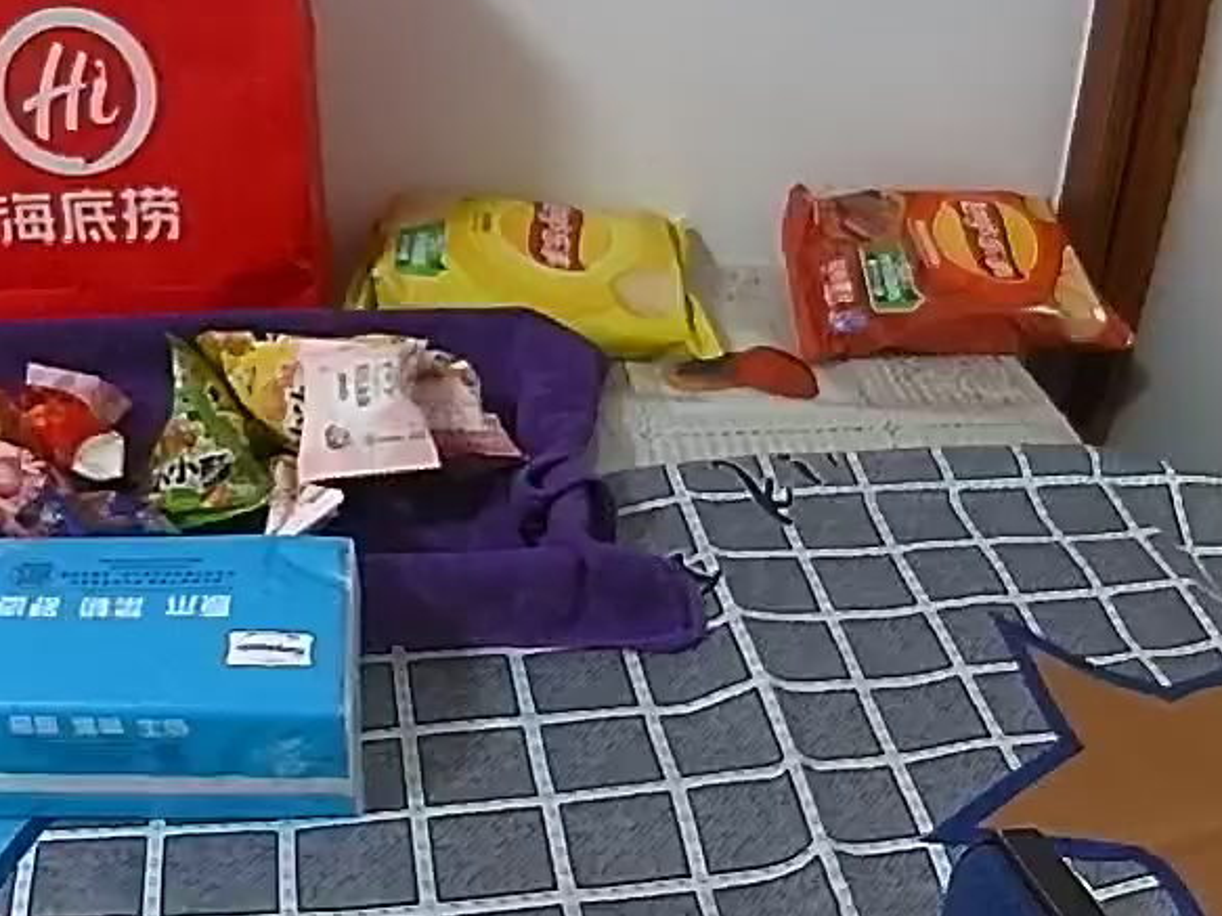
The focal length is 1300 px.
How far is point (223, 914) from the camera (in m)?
0.375
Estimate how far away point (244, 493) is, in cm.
52.2
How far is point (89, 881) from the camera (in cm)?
38.5
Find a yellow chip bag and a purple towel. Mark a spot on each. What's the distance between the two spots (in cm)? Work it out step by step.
Yellow chip bag: pixel (604, 269), depth ~ 66.3 cm
Purple towel: pixel (476, 552), depth ~ 50.7 cm
Gap in the image plane ~ 15.5 cm
Depth gap = 66.3 - 50.7 = 15.6 cm
Distance = sqrt(gap in the image plane**2 + depth gap**2) = sqrt(15.5**2 + 15.6**2) = 22.0 cm
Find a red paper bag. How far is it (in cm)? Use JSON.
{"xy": [80, 51], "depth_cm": 55.9}
